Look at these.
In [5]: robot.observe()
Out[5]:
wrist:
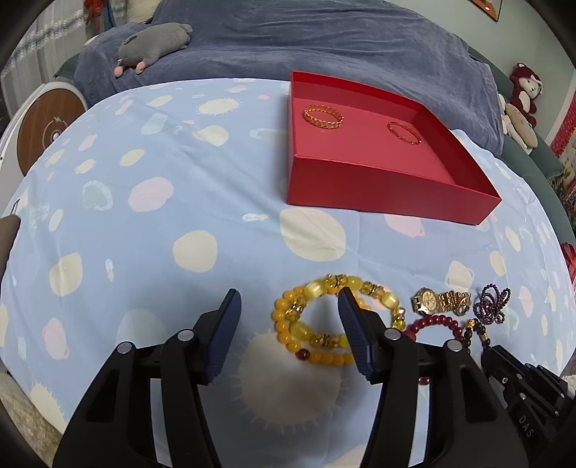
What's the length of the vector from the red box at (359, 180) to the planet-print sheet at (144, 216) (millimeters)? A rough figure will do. 175
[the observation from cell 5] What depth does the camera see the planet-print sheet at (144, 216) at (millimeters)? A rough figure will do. 157
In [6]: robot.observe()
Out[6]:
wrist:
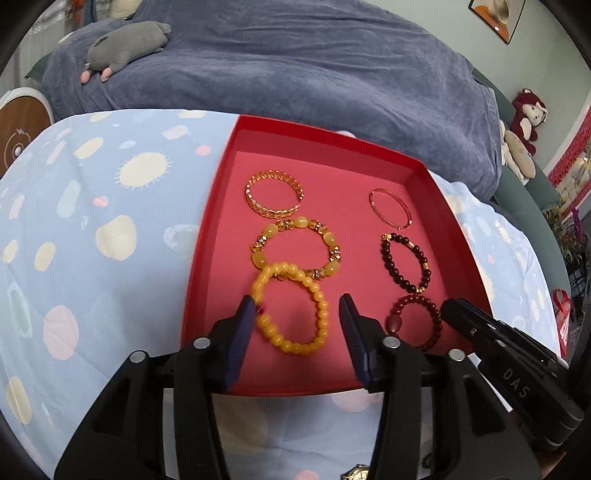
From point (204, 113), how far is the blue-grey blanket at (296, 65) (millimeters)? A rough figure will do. 638
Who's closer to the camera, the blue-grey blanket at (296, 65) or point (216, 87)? point (216, 87)
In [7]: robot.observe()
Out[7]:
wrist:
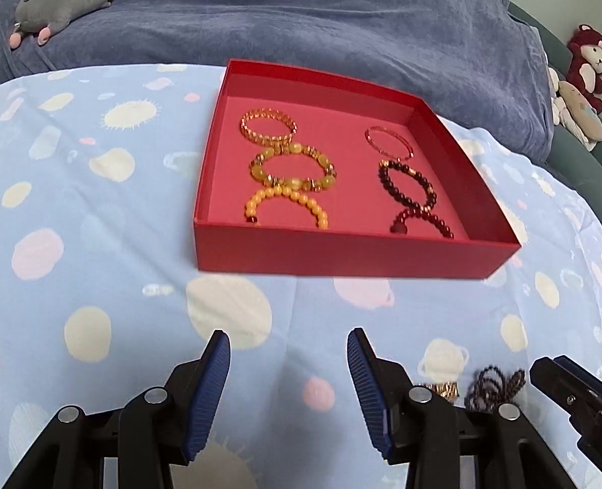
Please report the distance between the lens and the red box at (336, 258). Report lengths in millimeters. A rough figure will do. 187
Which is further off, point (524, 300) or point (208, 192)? point (524, 300)
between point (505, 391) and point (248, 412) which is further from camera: point (505, 391)
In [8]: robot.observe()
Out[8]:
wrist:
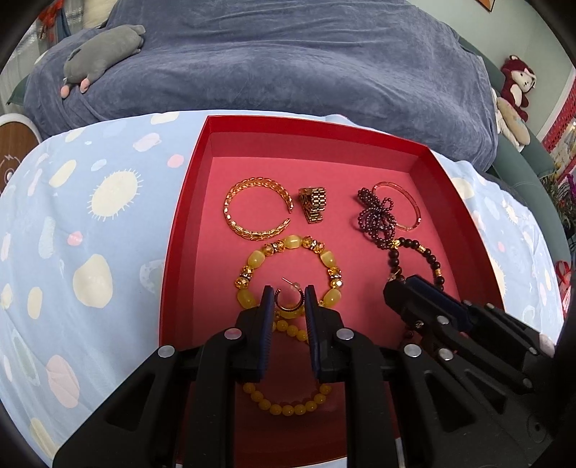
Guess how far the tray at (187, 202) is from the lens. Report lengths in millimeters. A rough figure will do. 130
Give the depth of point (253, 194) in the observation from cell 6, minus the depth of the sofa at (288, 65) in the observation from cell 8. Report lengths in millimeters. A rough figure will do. -326
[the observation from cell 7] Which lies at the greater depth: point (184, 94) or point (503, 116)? point (503, 116)
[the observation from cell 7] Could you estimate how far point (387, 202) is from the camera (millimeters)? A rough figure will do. 270
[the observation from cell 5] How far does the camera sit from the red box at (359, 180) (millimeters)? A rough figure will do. 154
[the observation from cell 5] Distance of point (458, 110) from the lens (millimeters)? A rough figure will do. 697
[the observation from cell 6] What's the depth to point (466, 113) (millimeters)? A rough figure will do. 821
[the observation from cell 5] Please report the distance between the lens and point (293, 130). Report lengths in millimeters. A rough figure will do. 162
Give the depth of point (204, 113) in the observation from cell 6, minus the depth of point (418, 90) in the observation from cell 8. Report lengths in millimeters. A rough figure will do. -348
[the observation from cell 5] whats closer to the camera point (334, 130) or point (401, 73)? point (334, 130)
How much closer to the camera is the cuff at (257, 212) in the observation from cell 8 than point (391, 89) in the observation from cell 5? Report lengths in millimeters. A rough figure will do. 499
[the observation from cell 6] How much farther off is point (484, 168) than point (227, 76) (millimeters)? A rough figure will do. 218
